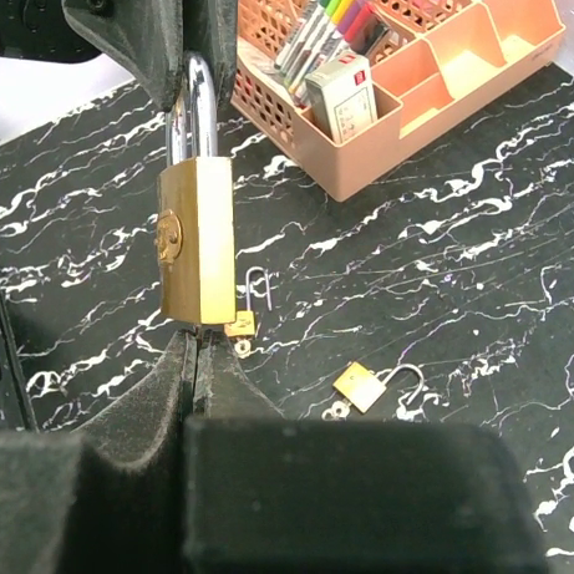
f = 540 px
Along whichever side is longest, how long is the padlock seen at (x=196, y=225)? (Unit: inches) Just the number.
2.7
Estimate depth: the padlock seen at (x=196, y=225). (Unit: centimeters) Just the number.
12.7
